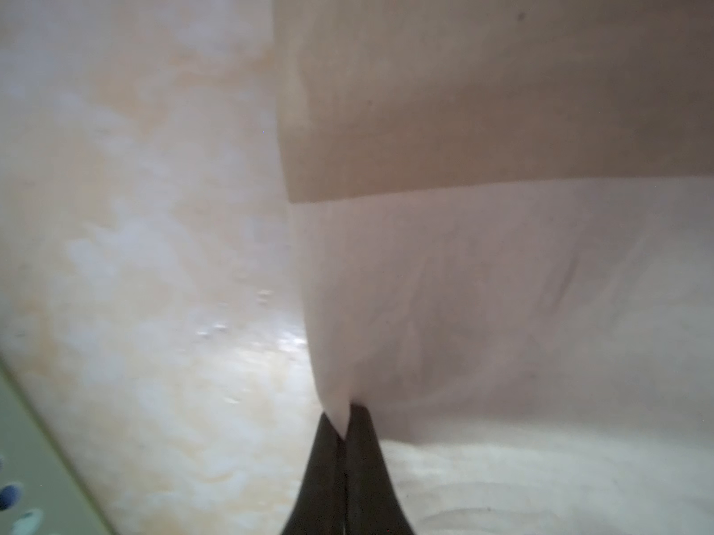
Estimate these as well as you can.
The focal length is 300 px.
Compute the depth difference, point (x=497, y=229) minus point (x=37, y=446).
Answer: -0.034m.
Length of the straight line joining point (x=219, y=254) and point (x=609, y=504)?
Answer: 0.156m.
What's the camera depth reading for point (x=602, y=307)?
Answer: 0.097m.
